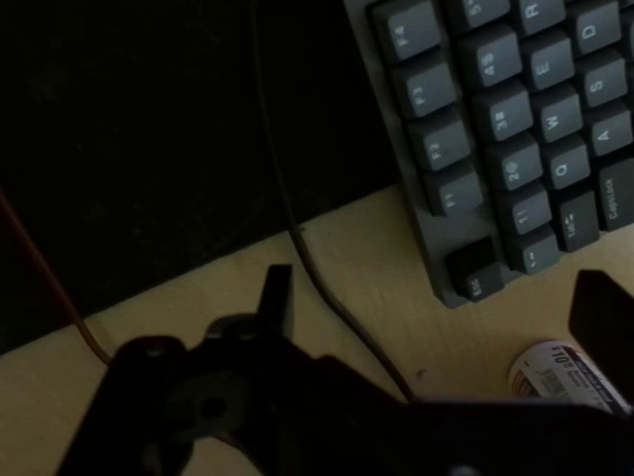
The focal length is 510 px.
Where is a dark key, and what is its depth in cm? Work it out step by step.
Location: (592, 15)
Opposite edges: (569, 33), (618, 12)
Span in pixels = sqrt((618 - 569)^2 + (33 - 12)^2) = 53 px
Real span ≈ 1.7 cm
Distance = focal length * real span / span in pixels = 510 * 1.7 / 53 = 16.4 cm
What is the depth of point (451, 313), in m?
0.238
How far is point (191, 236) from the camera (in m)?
0.199
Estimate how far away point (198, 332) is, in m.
0.219
